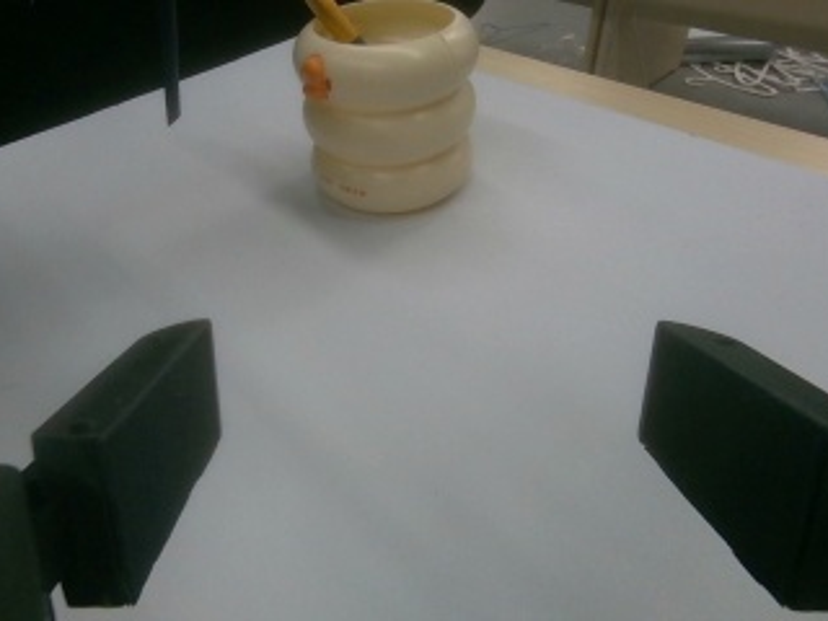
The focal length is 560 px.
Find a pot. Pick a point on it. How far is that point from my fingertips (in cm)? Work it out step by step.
Where the fingertips would meet: pixel (421, 343), depth ≈ 11.2 cm
Pot: pixel (392, 109), depth ≈ 29.4 cm
Ahead = object depth - fingertip depth = 29.4 - 11.2 = 18.2 cm
Right of the fingertips ≈ -0.1 cm
Down from the fingertips ≈ -11.2 cm
Distance = √(ahead² + right² + down²) = √(18.2² + (-0.1)² + (-11.2)²) = 21.4 cm
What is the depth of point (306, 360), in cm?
26.6
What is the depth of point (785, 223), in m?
0.31
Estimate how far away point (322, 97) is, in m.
0.30
